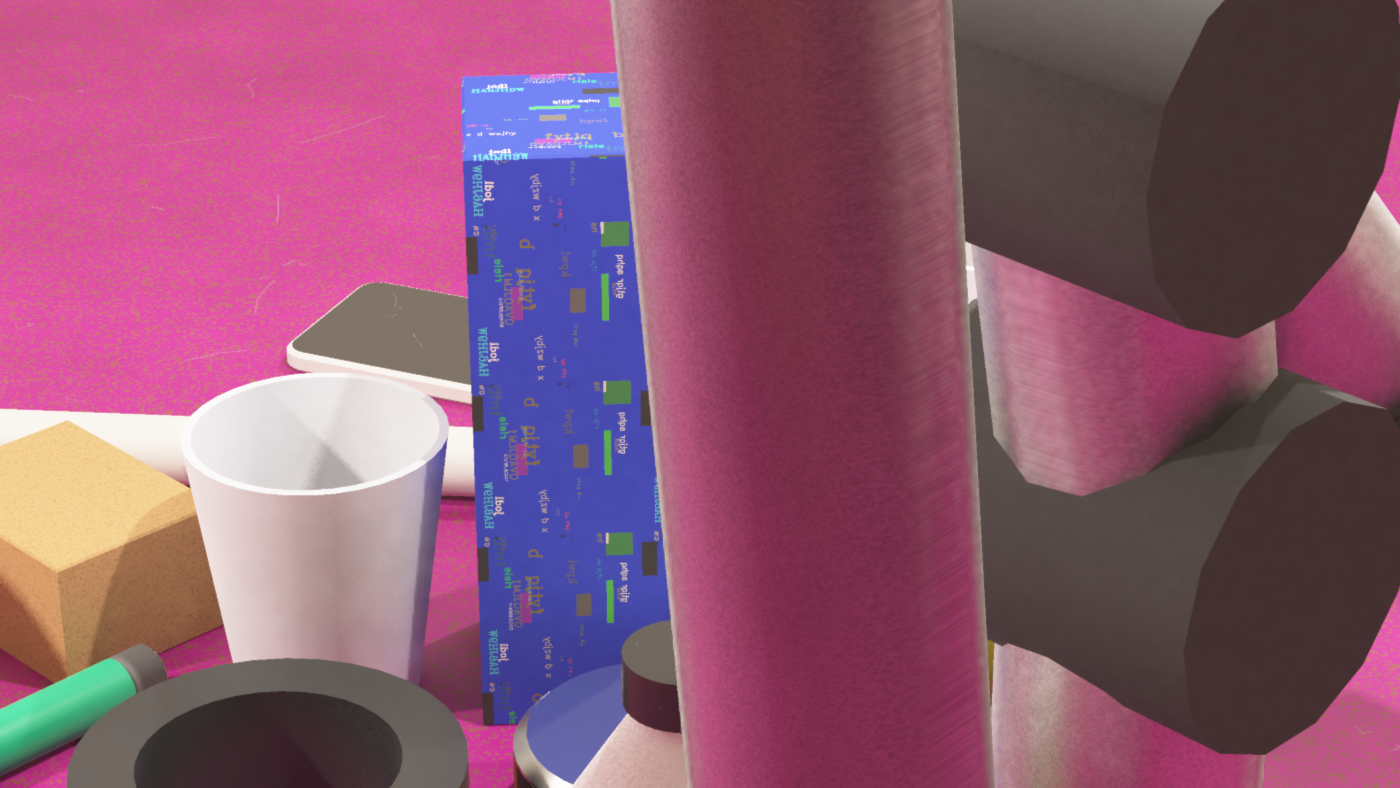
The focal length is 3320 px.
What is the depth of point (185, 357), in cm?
128.7
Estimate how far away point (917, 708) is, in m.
0.529
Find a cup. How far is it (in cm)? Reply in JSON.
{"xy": [325, 542], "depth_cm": 100.7}
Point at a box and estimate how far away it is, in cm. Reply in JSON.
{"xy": [556, 387], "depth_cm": 99.7}
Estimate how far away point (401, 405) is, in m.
1.062
